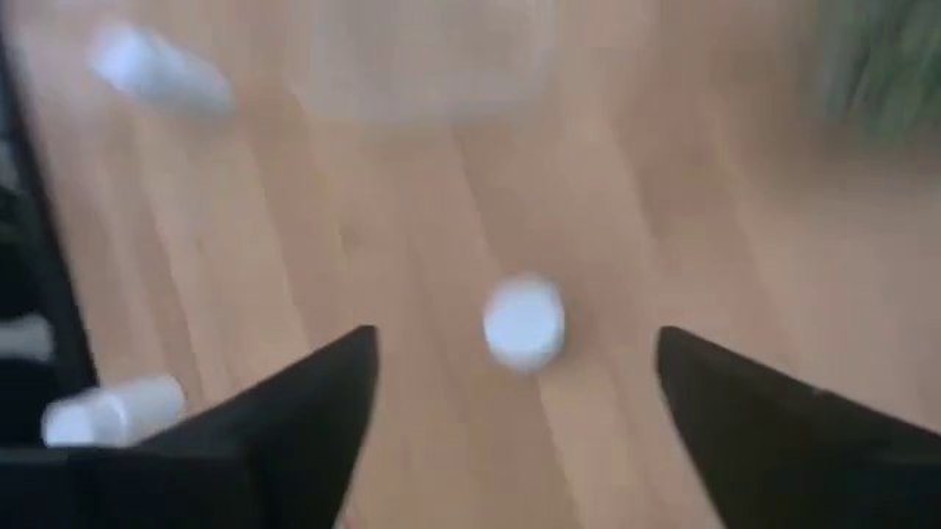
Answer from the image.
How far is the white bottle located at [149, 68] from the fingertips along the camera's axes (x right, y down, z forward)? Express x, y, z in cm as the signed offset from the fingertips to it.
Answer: -20.7, -13.7, 17.8
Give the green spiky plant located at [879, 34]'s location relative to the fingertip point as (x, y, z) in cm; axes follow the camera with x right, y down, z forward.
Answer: 14.2, -10.4, 6.6
